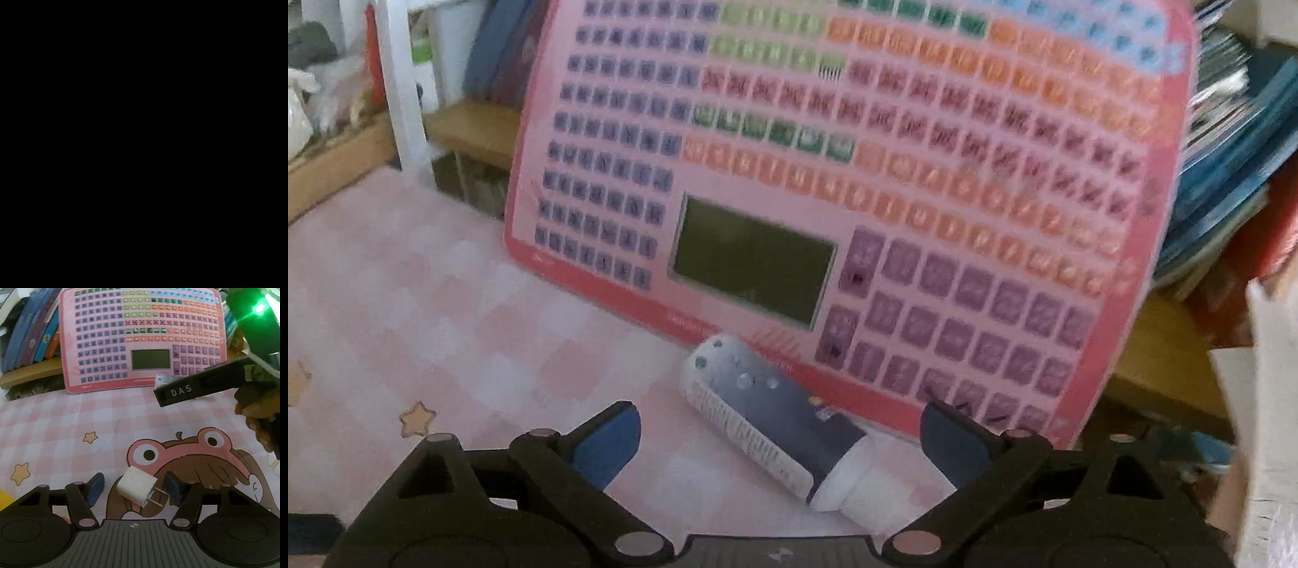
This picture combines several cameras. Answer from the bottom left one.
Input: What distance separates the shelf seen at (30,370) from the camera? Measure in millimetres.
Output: Approx. 294 mm
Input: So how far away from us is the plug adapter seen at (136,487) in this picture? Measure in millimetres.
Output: Approx. 133 mm
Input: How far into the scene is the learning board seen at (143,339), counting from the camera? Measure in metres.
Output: Approx. 0.248 m
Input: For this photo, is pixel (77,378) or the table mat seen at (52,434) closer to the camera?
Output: The table mat seen at (52,434)
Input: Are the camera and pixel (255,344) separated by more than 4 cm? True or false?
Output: True
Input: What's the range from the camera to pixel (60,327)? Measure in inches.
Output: Approx. 8.6 in
